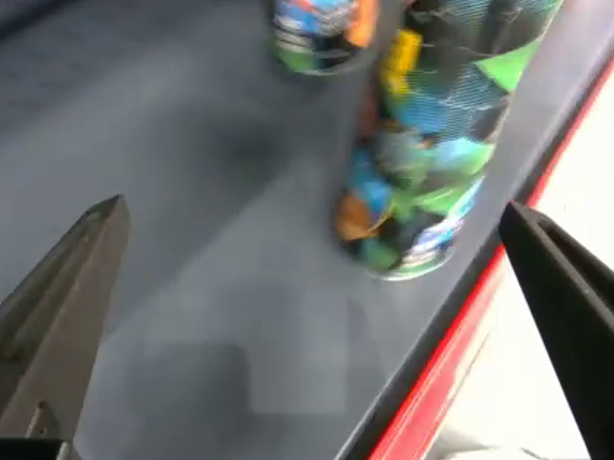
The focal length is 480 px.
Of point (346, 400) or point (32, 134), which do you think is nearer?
point (346, 400)

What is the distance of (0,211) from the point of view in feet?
0.949

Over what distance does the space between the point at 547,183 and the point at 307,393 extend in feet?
0.654

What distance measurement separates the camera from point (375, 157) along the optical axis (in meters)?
0.216

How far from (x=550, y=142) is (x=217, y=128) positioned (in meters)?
0.228

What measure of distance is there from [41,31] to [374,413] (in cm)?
31.4

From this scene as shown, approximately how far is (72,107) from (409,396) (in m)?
0.295

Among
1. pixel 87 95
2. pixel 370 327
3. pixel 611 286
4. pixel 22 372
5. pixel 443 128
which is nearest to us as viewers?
pixel 22 372

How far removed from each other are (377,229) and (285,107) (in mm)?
152

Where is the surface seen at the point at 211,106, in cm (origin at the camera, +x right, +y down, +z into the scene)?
(-7.1, -9.1, 35.1)

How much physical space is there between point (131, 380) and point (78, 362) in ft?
0.502

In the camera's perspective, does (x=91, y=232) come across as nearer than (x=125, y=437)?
Yes

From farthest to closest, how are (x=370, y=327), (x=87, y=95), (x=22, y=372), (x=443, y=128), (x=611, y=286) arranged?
(x=87, y=95)
(x=370, y=327)
(x=443, y=128)
(x=611, y=286)
(x=22, y=372)

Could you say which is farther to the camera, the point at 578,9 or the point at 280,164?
the point at 578,9

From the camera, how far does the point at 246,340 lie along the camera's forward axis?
24.5cm

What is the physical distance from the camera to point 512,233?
0.400ft

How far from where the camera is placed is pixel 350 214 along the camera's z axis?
25.1 cm

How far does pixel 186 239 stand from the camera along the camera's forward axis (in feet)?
0.925

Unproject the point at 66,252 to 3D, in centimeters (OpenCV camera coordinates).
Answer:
(-5.0, 0.5, 9.7)

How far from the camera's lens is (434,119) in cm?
18.6

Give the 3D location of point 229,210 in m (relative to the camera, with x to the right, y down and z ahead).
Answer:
(-0.048, -0.012, 0.296)

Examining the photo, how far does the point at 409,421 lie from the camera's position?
0.231 meters

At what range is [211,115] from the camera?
34.7cm
